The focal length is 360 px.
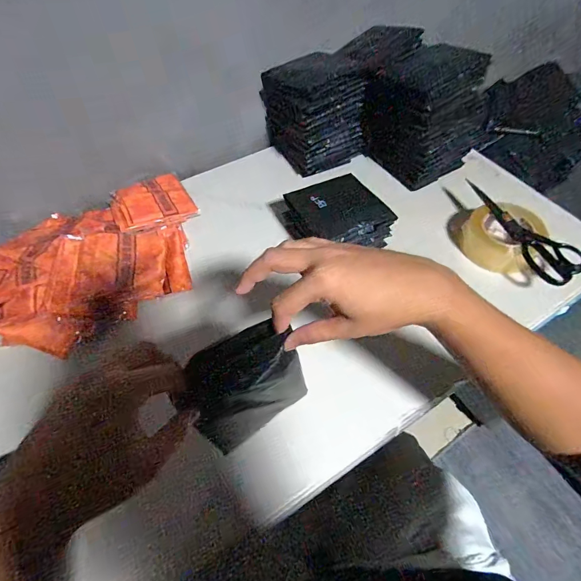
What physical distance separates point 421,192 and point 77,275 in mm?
621

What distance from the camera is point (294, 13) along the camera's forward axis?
2.110 ft

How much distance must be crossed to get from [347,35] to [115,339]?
0.65 meters

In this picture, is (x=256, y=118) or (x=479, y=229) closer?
(x=479, y=229)

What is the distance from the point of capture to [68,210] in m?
0.69

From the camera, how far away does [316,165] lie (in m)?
0.73

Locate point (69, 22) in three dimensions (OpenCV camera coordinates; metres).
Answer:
(-0.336, -0.407, 0.543)

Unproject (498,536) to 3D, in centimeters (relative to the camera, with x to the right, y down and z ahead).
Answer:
(58.3, 68.8, 103.5)

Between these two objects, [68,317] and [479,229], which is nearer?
[68,317]

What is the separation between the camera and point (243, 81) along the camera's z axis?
684mm

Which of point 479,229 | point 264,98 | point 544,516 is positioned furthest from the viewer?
point 544,516

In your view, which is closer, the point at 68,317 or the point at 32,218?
the point at 68,317

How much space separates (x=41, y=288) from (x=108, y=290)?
0.10 meters

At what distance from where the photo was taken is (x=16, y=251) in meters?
0.57

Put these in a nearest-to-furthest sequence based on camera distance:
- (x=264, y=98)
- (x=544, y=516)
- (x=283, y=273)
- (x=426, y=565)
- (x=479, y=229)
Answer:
(x=283, y=273) < (x=426, y=565) < (x=479, y=229) < (x=264, y=98) < (x=544, y=516)

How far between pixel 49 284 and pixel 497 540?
127.7 cm

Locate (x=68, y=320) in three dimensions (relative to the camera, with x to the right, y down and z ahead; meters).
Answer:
(-0.320, 0.042, 0.522)

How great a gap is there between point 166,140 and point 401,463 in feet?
2.34

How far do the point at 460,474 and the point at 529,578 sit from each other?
27.5 centimetres

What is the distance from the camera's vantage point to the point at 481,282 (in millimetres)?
627

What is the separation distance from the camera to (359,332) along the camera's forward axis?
0.30m

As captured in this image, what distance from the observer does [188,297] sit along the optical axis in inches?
23.25

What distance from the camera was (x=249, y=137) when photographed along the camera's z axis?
0.74 meters
